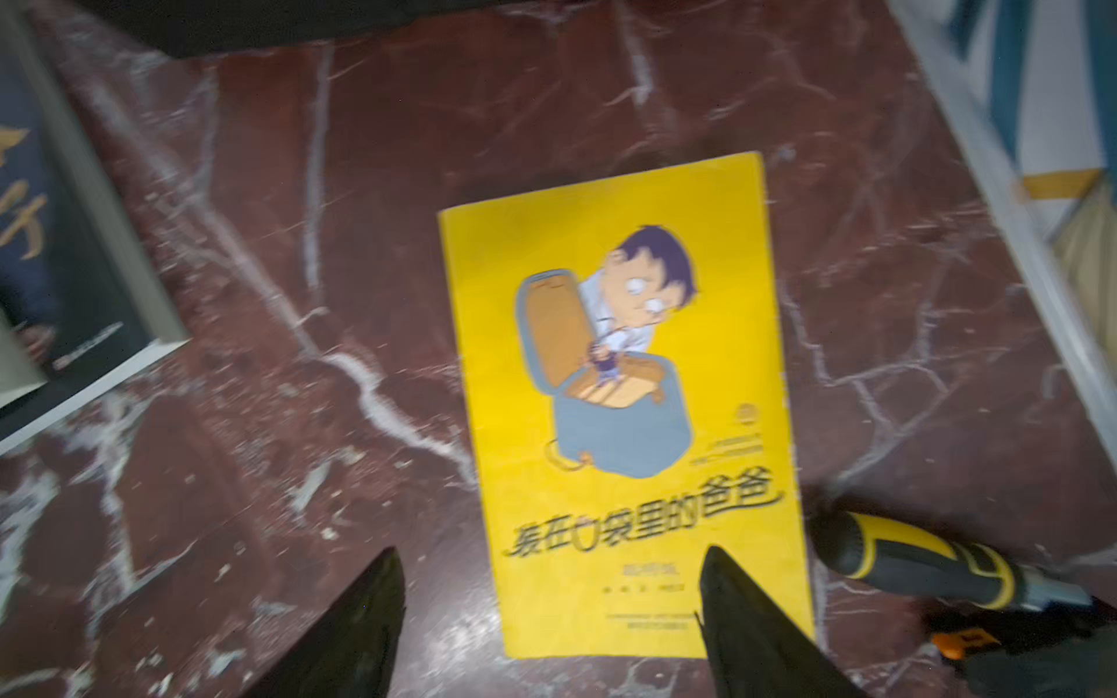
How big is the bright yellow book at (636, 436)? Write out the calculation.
True size ~ 21.1 cm
Edge pixels: (599, 180), (669, 656)
Size in pixels = sqrt((669 - 599)**2 + (656 - 180)**2) = 481 px
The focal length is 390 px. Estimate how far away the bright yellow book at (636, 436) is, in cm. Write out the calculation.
Distance = focal length * true size / size in pixels = 390 * 21.1 / 481 = 17.1 cm
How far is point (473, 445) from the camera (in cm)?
20.4
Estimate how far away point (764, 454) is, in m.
0.174
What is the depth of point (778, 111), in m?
0.186
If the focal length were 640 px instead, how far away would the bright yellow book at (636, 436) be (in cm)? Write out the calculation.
Distance = focal length * true size / size in pixels = 640 * 21.1 / 481 = 28.1 cm
